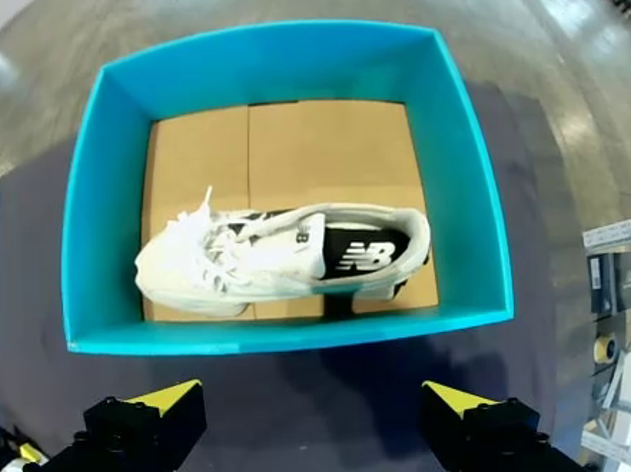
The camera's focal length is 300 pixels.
Operator: Ranking the box seen at (279, 335) and the spot at pixel (233, 269) by distance from the camera, which comes out farther?
Robot: The spot at pixel (233, 269).
Operator: Measured from the camera, is the spot at pixel (411, 289) farther than the spot at pixel (120, 418)? Write 1 for yes and 0 for no.
Robot: 1
Operator: I need to know which of the spot at pixel (116, 272) and the spot at pixel (279, 268) is farther from the camera.
Robot: The spot at pixel (116, 272).
